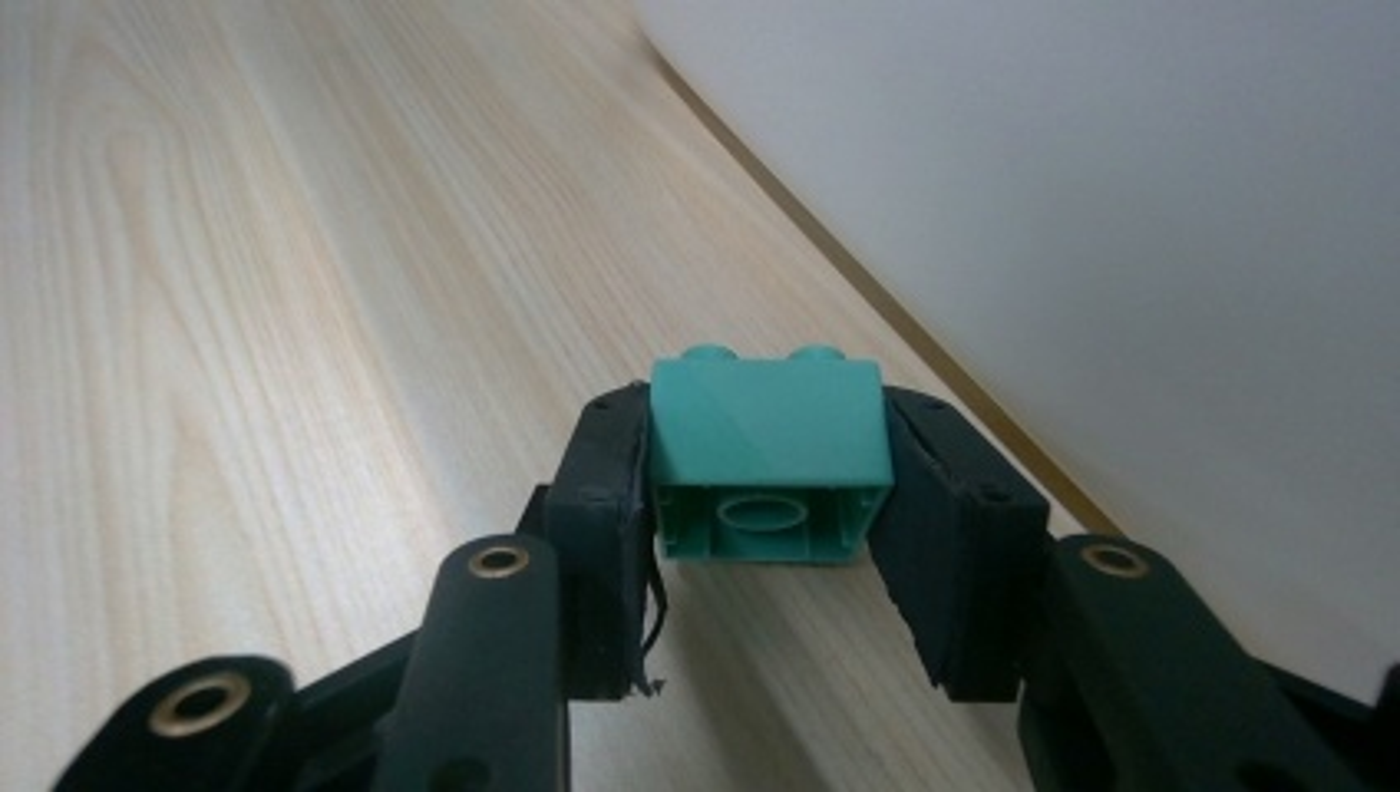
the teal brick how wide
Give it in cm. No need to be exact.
3

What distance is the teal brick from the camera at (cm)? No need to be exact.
8

